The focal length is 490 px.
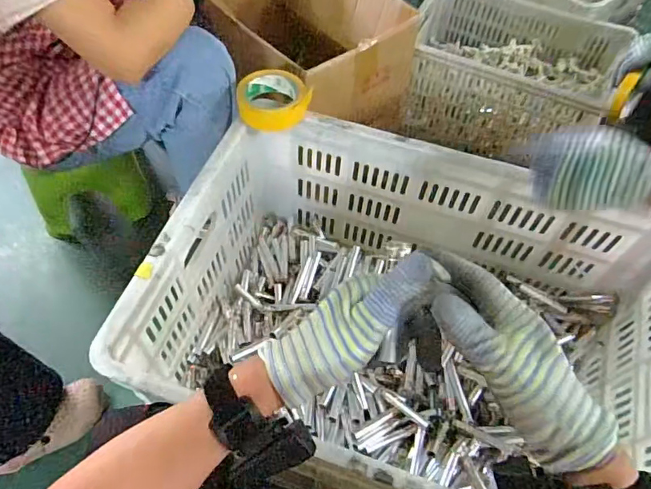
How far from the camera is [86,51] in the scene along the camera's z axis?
0.649m

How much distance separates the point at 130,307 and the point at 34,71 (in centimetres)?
49.0

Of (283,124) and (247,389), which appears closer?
(247,389)

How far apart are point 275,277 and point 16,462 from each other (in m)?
0.526

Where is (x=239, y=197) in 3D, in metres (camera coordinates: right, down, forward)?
(-0.140, -0.073, 0.791)

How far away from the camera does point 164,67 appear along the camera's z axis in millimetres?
703

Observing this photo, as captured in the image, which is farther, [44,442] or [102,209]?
[102,209]

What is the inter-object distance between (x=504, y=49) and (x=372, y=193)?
24.65 inches

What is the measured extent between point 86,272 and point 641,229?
105.7cm

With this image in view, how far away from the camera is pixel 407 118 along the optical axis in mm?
1213

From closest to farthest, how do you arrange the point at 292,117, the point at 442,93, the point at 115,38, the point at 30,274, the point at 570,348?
the point at 115,38 < the point at 292,117 < the point at 570,348 < the point at 30,274 < the point at 442,93

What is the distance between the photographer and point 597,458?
0.309 metres

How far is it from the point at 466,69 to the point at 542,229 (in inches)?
19.47

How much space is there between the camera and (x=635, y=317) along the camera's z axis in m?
0.728

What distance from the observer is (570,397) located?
1.052ft

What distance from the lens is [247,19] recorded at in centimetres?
118.1

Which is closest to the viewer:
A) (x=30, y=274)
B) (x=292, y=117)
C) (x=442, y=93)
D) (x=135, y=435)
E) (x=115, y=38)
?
(x=135, y=435)

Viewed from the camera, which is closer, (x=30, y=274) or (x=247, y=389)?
(x=247, y=389)

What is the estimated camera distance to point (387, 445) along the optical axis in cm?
72.3

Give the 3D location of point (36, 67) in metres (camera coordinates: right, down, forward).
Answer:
(-0.465, -0.281, 0.795)

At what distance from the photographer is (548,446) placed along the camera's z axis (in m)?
0.320

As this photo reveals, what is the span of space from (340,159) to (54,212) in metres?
0.648

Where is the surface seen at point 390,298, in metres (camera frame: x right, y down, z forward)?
(0.045, 0.039, 0.340)
